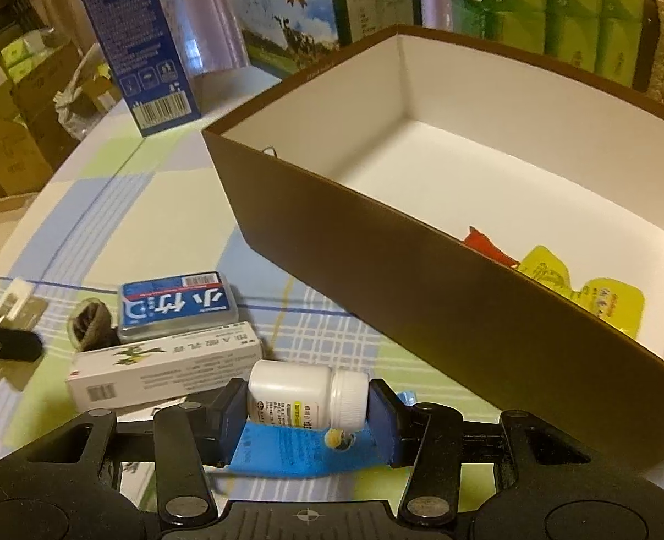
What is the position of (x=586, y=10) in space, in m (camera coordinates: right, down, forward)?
(0.292, -0.296, 0.331)

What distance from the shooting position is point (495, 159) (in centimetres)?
38.2

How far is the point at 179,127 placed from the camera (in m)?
0.517

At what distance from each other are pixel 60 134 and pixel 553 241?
1.276 metres

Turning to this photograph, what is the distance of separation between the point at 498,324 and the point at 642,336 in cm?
16.9

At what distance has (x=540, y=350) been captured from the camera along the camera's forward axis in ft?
0.551

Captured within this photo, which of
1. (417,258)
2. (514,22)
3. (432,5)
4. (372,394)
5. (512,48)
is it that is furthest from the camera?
(432,5)

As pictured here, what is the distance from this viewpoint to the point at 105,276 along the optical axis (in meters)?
0.356

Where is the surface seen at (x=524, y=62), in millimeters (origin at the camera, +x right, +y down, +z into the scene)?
(171, -184, 302)

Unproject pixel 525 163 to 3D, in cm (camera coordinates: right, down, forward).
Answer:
(19.5, -10.8, 37.3)

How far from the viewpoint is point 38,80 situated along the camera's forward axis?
89.7 centimetres

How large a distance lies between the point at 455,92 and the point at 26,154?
1.173 meters

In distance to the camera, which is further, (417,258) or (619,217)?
(619,217)

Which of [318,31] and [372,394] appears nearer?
[372,394]

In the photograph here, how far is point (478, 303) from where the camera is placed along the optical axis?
17.9 cm

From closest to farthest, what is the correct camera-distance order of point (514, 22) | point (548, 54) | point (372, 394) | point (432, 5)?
point (372, 394) < point (514, 22) < point (548, 54) < point (432, 5)

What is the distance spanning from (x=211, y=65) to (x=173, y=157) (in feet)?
4.040

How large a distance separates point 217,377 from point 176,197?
0.246 metres

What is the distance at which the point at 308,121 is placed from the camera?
0.335 m

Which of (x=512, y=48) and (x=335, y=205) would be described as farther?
(x=512, y=48)

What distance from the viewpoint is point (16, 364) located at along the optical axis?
180 mm

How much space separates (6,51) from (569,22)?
1.587 meters

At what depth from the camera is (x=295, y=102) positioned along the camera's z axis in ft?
1.025
